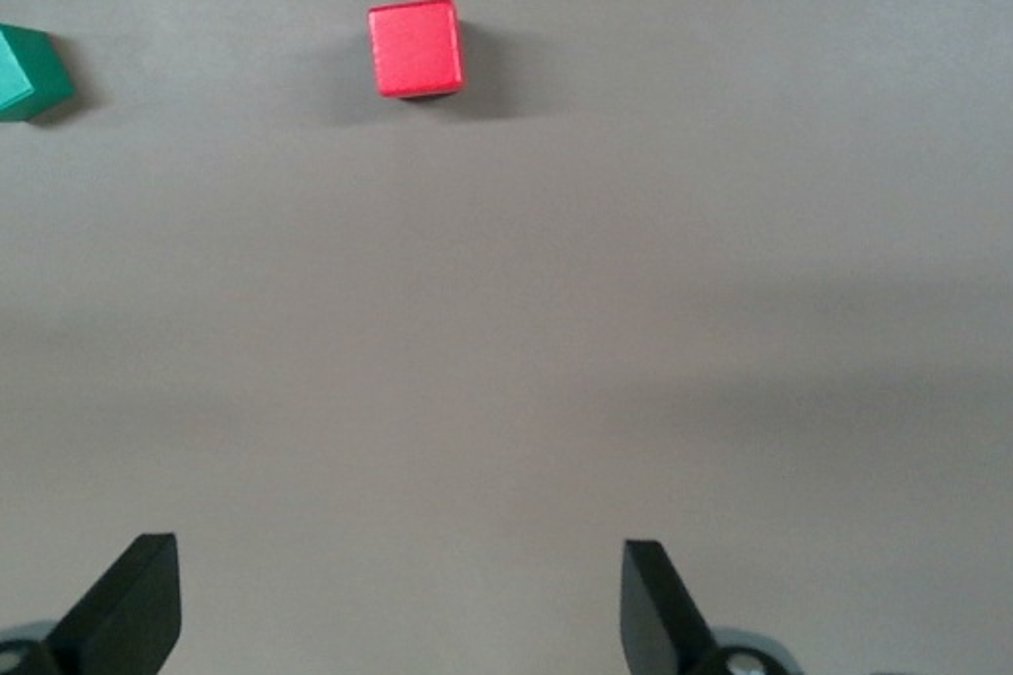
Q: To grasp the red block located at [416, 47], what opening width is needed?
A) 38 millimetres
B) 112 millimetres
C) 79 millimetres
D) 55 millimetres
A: D
